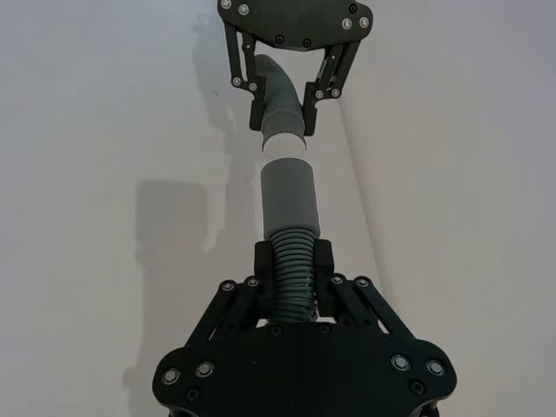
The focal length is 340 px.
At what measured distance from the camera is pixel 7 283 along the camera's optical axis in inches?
7.10

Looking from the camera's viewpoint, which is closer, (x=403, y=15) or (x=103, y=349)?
(x=103, y=349)

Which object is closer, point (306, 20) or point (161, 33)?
point (306, 20)

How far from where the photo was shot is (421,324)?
13.99 inches

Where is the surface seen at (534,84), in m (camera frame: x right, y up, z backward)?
(0.222, 0.108, -0.294)

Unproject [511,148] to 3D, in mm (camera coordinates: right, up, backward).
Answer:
(208, 54, -304)

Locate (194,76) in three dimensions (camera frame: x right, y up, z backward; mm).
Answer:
(-76, 116, -300)

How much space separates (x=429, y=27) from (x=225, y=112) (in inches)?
10.17

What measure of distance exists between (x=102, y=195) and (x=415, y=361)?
205 mm

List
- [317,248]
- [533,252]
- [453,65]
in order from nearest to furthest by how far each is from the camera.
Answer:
[317,248]
[533,252]
[453,65]

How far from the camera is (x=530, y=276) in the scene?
28.1 centimetres

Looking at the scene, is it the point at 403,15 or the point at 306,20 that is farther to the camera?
the point at 403,15

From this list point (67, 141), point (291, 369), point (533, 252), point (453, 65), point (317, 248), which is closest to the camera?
point (291, 369)

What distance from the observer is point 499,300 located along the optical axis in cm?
29.9

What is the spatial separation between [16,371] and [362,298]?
0.575 ft

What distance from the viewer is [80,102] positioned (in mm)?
235

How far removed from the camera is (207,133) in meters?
0.287

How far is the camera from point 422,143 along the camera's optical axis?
378 mm

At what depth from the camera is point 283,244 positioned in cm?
16.0

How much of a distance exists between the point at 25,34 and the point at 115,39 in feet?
0.193

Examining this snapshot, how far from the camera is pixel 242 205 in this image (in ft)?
0.921

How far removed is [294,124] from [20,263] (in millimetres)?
169

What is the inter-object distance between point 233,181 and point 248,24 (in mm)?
137
